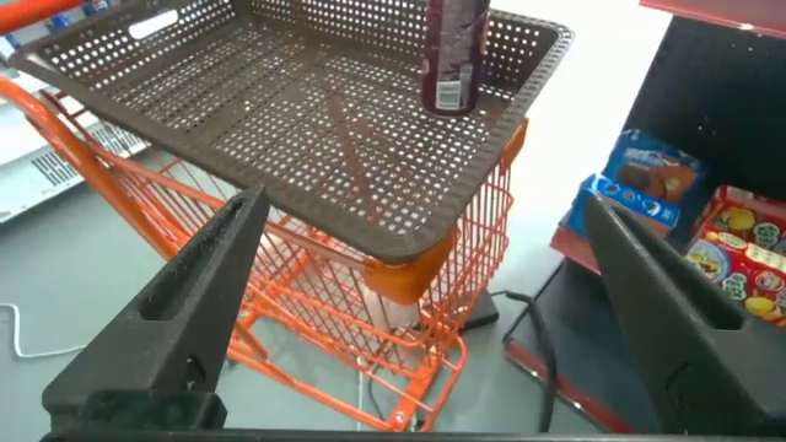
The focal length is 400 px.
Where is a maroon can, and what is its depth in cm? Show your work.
Location: (448, 54)
Edges: (425, 55), (481, 59)
Size in the image = √((481 - 425)² + (59 - 55)²) = 56 px
Physical size ≈ 5.7 cm
Depth = focal length × physical size / size in the image = 400 × 5.7 / 56 = 40.7 cm
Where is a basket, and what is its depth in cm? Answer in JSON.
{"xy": [246, 111], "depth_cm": 48.8}
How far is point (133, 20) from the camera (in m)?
0.53
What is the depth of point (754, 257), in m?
0.56
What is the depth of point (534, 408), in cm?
100.2
